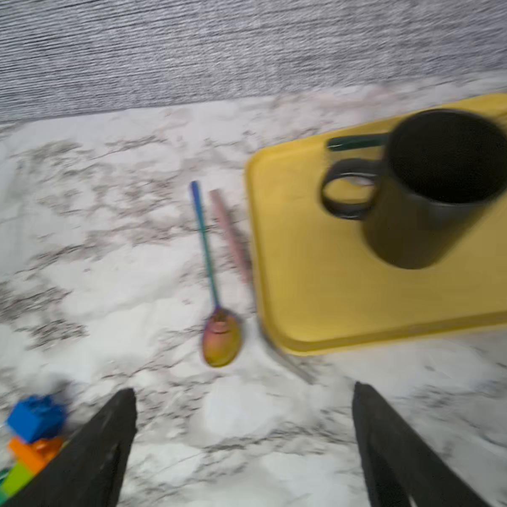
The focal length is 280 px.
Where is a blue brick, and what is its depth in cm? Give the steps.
Position in the image: (37, 418)
Opposite edges: (17, 403), (57, 434)
Size in the image = √((57 − 17)² + (434 − 403)²) = 51 px
Real size ≈ 4.4 cm
Depth = focal length × real size ÷ size in the image = 280 × 4.4 ÷ 51 = 24.2 cm
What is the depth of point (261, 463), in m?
0.223
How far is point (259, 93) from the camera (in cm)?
41.0
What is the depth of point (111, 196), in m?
0.380
